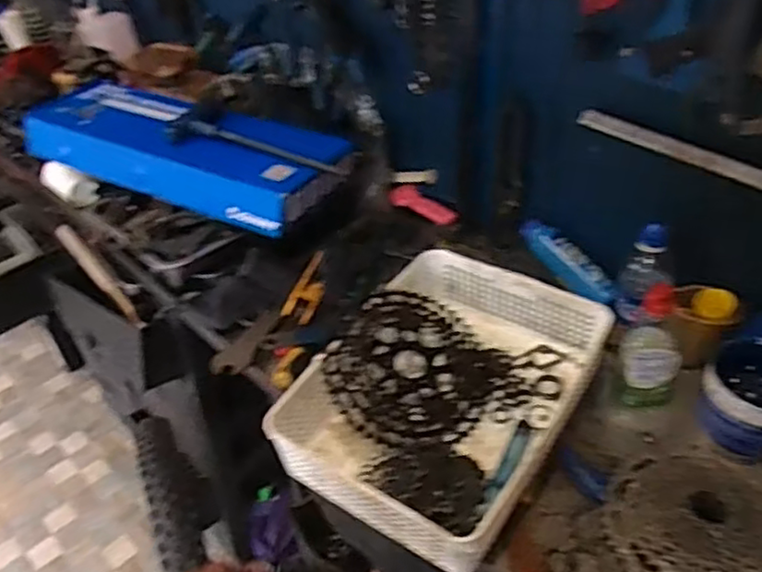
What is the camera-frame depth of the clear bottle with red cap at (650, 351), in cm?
77.9
